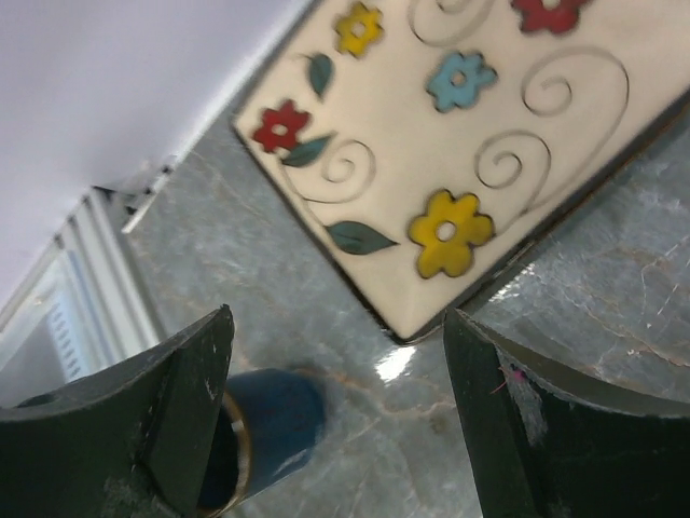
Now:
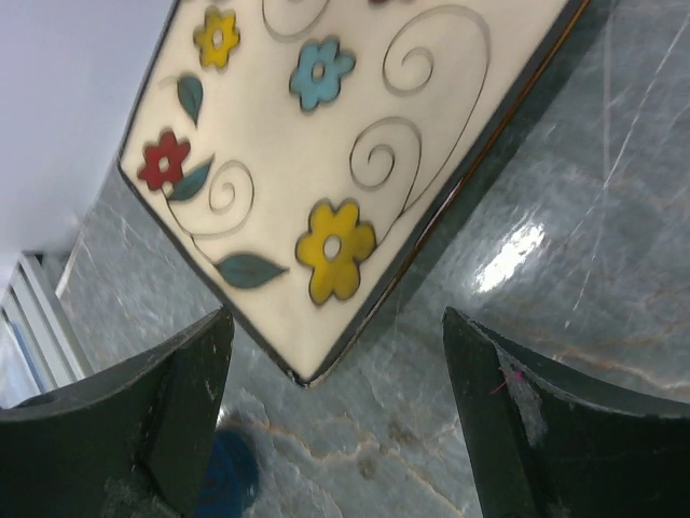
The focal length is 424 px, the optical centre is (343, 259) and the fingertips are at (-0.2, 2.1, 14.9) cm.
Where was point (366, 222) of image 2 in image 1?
[484, 215]
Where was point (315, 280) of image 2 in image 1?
[424, 256]
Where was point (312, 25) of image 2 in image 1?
[459, 37]
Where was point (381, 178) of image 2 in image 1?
[505, 180]
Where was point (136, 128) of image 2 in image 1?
[257, 93]
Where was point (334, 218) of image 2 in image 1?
[452, 206]
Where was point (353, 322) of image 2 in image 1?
[459, 297]
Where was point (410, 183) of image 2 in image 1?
[535, 189]
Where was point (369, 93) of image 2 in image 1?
[505, 107]
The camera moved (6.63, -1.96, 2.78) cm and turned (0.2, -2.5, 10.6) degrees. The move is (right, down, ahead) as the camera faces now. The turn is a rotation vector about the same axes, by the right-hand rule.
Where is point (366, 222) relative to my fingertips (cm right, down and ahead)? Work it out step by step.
Match in image 1: (484, 215)
Lens distortion: small
Corrected for the turn = (484, 215) rotated by (-0.2, 2.5, -10.6) degrees = (494, 189)
Disparity in x = 494 - 366 = 128 px
Pixels from centre = 494 - 343 = 151 px
Depth = (focal length * move right - pixels from centre * move ahead) / disparity = (424 * 6.63 - 151 * 2.78) / 128 = (2811.12 - 419.78) / 128 = 2391.34 / 128 = 18.7 cm
Right of the camera = (x - centre x) * depth / focal length = (366 - 343) * 18.7 / 424 = 1.0 cm
Down from the camera = (y - centre y) * depth / focal length = (222 - 259) * 18.7 / 424 = -1.6 cm
From the fingertips = (right, down, depth) - fingertips = (1.0, -1.6, 18.7) - (-0.2, 2.1, 14.9) = (1.2, -3.7, 3.8) cm
Between the fingers? no
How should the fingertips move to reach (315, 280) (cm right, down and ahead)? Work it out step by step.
Match in image 1: (424, 256)
Lens distortion: small
Corrected for the turn = (424, 256) rotated by (-0.2, 2.5, -10.6) degrees = (441, 241)
Disparity in x = 441 - 315 = 126 px
Pixels from centre = 441 - 343 = 98 px
Depth = (focal length * move right - pixels from centre * move ahead) / disparity = (424 * 6.63 - 98 * 2.78) / 126 = (2811.12 - 272.44) / 126 = 2538.68 / 126 = 20.1 cm
Right of the camera = (x - centre x) * depth / focal length = (315 - 343) * 20.1 / 424 = -1.3 cm
Down from the camera = (y - centre y) * depth / focal length = (280 - 259) * 20.1 / 424 = 1.0 cm
From the fingertips = (right, down, depth) - fingertips = (-1.3, 1.0, 20.1) - (-0.2, 2.1, 14.9) = (-1.1, -1.1, 5.2) cm
Between the fingers? no
